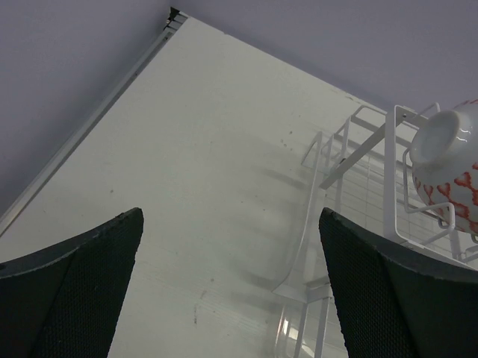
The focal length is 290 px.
Q: Horizontally speaking, is the red-patterned round bowl at (444, 149) right of the tool tip?
A: Yes.
